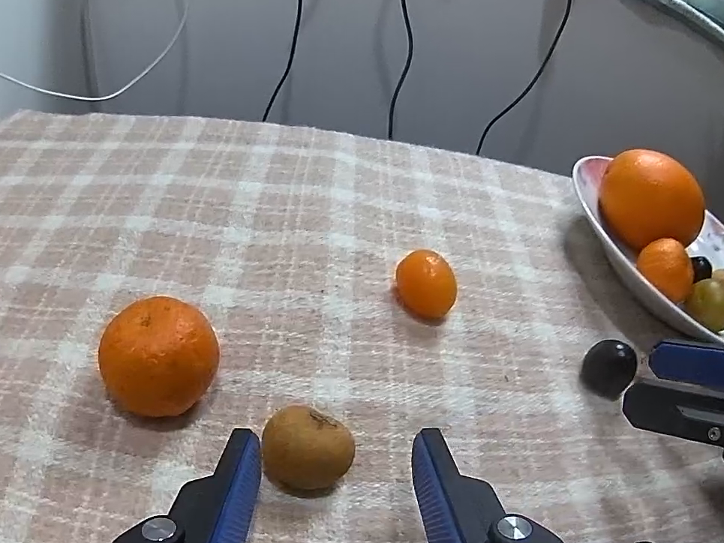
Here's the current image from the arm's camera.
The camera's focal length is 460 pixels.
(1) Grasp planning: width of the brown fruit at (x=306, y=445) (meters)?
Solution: 0.027
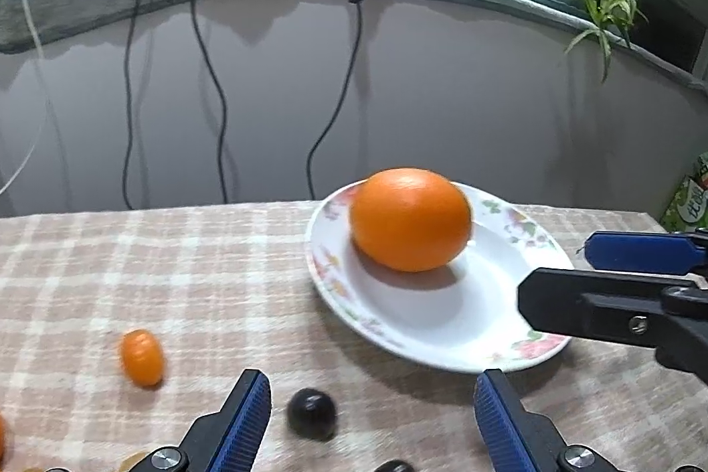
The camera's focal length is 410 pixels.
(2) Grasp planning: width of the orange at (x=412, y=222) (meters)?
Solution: 0.074
